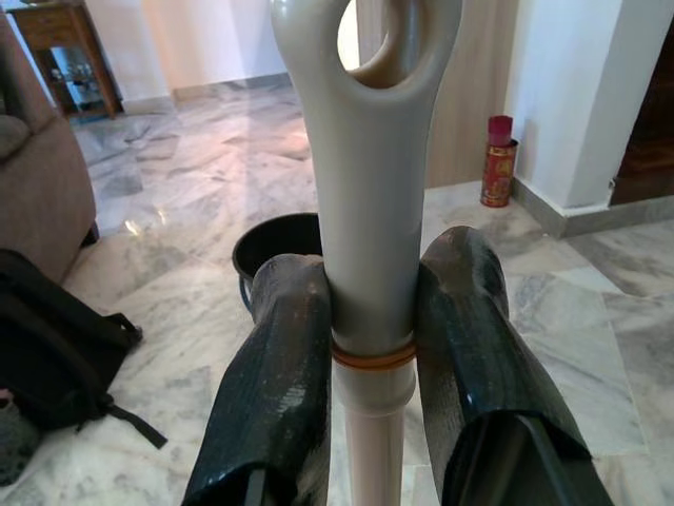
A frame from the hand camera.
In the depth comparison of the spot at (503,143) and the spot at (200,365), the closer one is the spot at (200,365).
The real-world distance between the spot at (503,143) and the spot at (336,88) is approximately 1478 mm.
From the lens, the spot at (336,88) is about 63 mm away.
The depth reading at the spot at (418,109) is 68 mm.
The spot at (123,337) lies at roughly 1115 mm from the camera.
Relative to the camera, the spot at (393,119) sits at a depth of 66 mm.
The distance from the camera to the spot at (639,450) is 827 mm.
